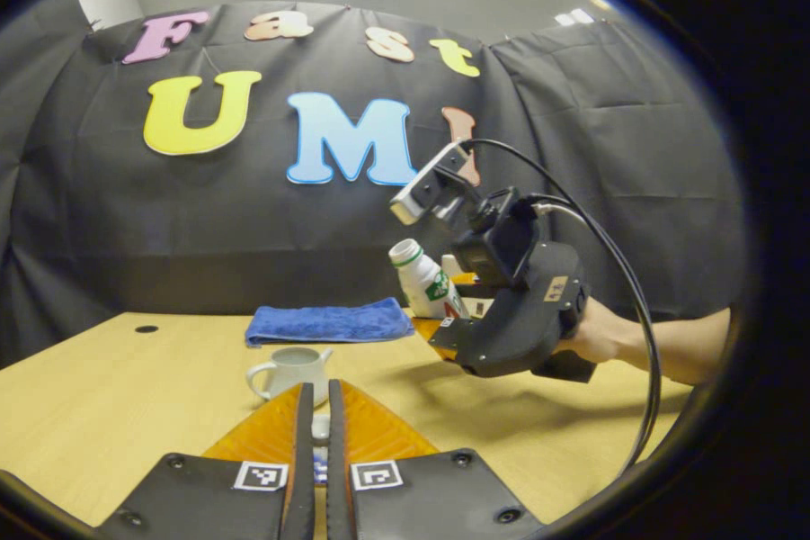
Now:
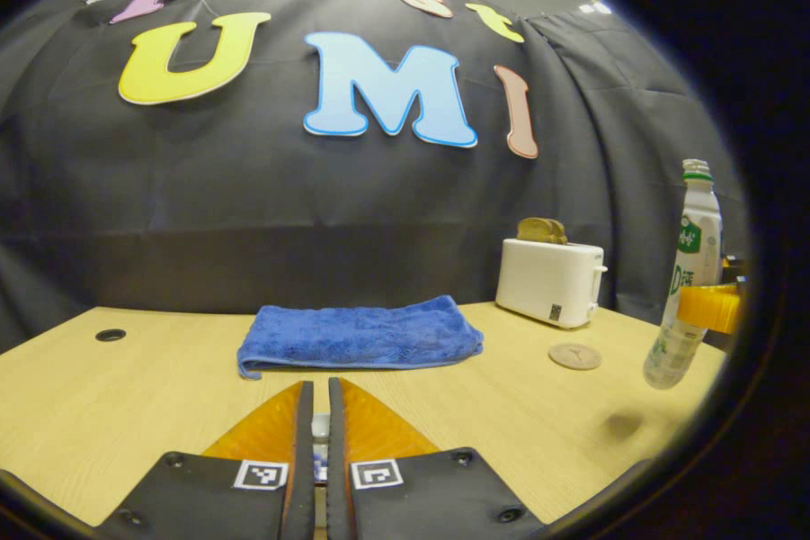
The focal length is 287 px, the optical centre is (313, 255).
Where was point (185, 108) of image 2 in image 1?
[200, 158]
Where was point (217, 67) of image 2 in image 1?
[222, 126]
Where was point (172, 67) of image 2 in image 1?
[186, 122]
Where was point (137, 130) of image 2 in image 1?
[163, 173]
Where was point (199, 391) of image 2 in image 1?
[220, 355]
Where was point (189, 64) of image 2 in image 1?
[200, 120]
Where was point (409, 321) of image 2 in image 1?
[362, 314]
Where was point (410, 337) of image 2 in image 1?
[359, 323]
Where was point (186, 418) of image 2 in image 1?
[214, 368]
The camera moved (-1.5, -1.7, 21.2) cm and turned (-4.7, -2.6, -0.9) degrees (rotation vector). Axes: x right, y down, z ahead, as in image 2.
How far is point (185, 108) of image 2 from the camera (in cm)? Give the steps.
Same point in image 1: (200, 158)
Lens distortion: too large to triangulate
Estimated depth ≈ 46.0 cm
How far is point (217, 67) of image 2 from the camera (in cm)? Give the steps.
Same point in image 1: (222, 126)
Lens distortion: too large to triangulate
Estimated depth ≈ 45.1 cm
